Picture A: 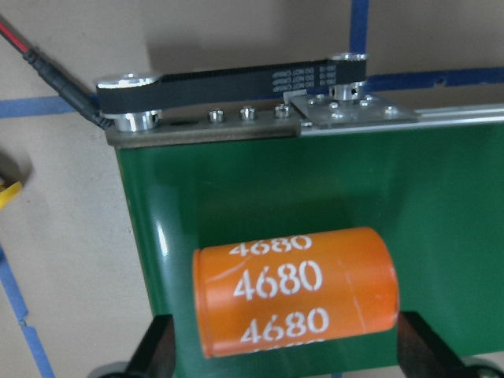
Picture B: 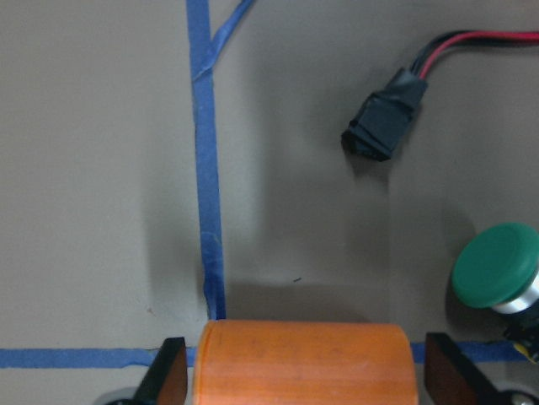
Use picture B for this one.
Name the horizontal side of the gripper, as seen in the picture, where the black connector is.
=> Right
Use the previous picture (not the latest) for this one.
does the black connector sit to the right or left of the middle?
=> Left
